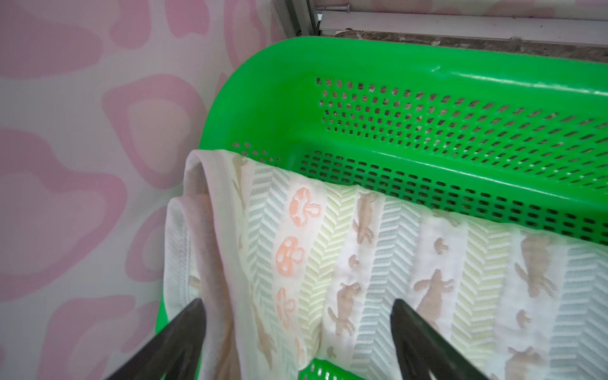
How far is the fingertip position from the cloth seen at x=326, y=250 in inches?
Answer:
roughly 3.6 inches
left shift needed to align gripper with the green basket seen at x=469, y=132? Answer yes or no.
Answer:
no
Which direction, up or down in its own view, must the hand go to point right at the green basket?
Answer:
up
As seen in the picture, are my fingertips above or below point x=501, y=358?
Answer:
above
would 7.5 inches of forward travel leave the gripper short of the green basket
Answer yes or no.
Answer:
no
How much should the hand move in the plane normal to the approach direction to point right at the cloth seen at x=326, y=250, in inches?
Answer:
1.1 inches to the right and 1.5 inches down
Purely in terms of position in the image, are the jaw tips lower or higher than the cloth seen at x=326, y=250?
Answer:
lower
